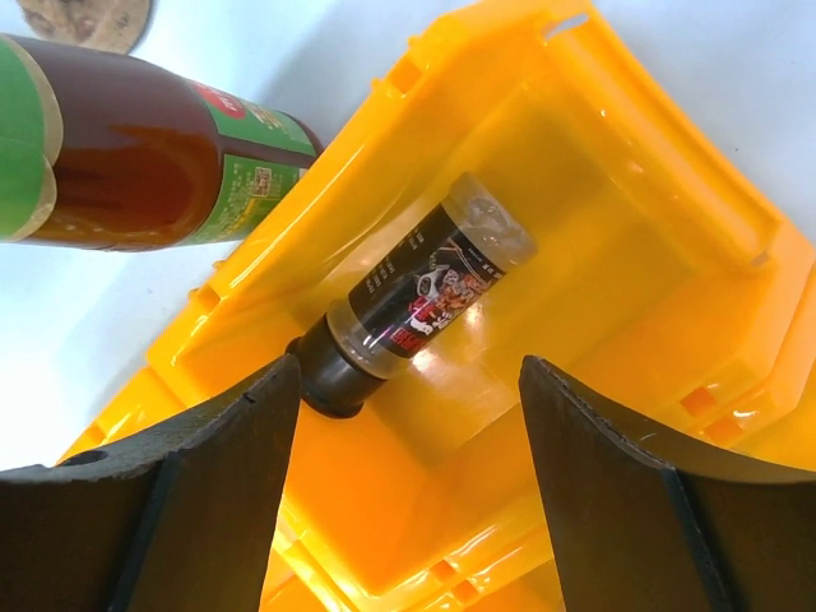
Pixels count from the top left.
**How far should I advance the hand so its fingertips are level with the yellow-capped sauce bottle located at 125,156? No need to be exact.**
Looking down the gripper's axis, the fingertips are behind the yellow-capped sauce bottle located at 125,156 by 2 centimeters.

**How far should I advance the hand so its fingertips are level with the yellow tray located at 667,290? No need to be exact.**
Looking down the gripper's axis, the fingertips are behind the yellow tray located at 667,290 by 4 centimeters.

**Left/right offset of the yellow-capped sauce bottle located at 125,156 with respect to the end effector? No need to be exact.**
The lateral shift required before the jaws line up with the yellow-capped sauce bottle located at 125,156 is 6 centimeters left.

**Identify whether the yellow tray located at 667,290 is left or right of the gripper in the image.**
From the hand's current position, the yellow tray located at 667,290 is to the right.

